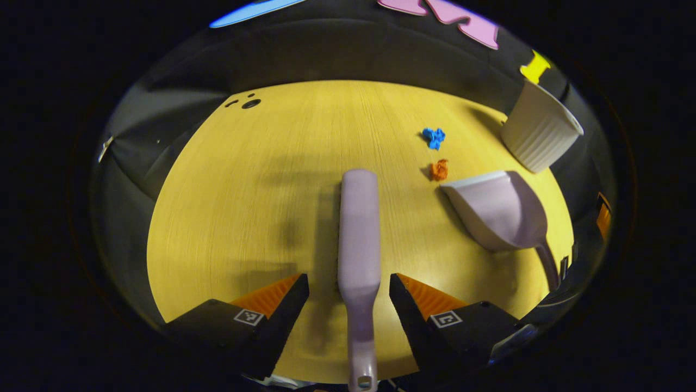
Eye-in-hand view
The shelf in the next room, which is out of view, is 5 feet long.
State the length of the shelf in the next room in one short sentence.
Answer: The shelf in the next room is 5 feet long.
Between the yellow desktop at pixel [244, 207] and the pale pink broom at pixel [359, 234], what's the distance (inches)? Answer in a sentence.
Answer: They're about 6.3 in apart.
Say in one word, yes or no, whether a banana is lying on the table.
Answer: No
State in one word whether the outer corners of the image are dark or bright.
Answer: Dark
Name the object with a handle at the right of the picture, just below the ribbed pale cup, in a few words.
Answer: A pale pinkish dustpan
